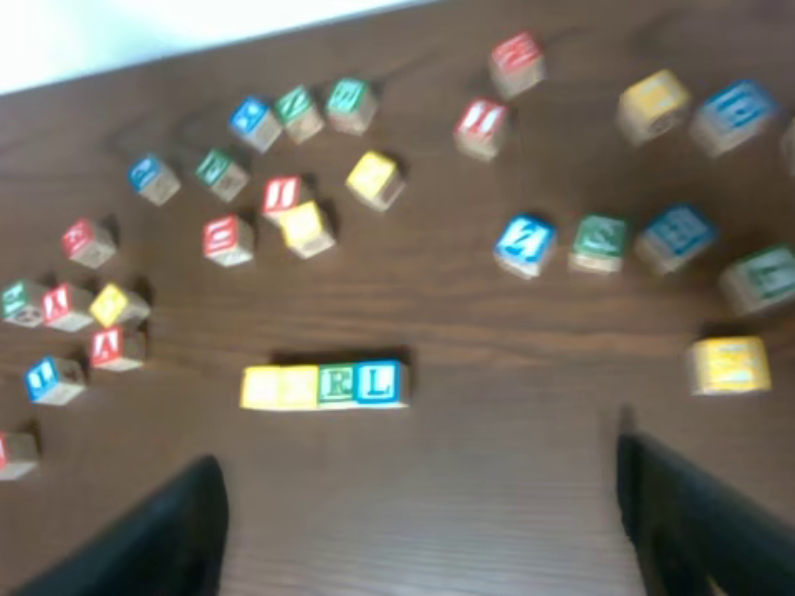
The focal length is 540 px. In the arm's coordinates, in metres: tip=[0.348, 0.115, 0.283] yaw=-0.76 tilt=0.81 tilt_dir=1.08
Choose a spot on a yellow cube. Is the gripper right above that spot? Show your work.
Yellow cube: at (731, 370)
Spot straight below the gripper: (529, 490)
Error right in the picture ≈ 0.125 m
Error up in the picture ≈ 0.068 m
Picture right, in the arm's axes = (cos(yaw), sin(yaw)) = (cos(-0.76), sin(-0.76)) = (0.725, -0.689)
Picture up, in the arm's axes = (-sin(yaw), cos(yaw)) = (0.689, 0.725)
Move = error right · picture right + error up · picture up = 0.125 · (0.725, -0.689) + 0.068 · (0.689, 0.725) = (0.137, -0.037) m
Target = tip + move = (0.348, 0.115) + (0.137, -0.037) = (0.485, 0.078) m
Length of the move = √(0.137² + (-0.037)²) = 0.142 m
Lined up (within 0.02 m)? 0.142 ≥ 0.02, so no
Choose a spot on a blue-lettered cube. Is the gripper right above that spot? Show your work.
Blue-lettered cube: at (679, 234)
Spot straight below the gripper: (529, 490)
Error right in the picture ≈ 0.110 m
Error up in the picture ≈ 0.157 m
Picture right, in the arm's axes = (cos(yaw), sin(yaw)) = (cos(-0.76), sin(-0.76)) = (0.725, -0.689)
Picture up, in the arm's axes = (-sin(yaw), cos(yaw)) = (0.689, 0.725)
Move = error right · picture right + error up · picture up = 0.110 · (0.725, -0.689) + 0.157 · (0.689, 0.725) = (0.188, 0.038) m
Target = tip + move = (0.348, 0.115) + (0.188, 0.038) = (0.536, 0.153) m
Length of the move = √(0.188² + 0.038²) = 0.192 m
Lined up (within 0.02 m)? 0.192 ≥ 0.02, so no
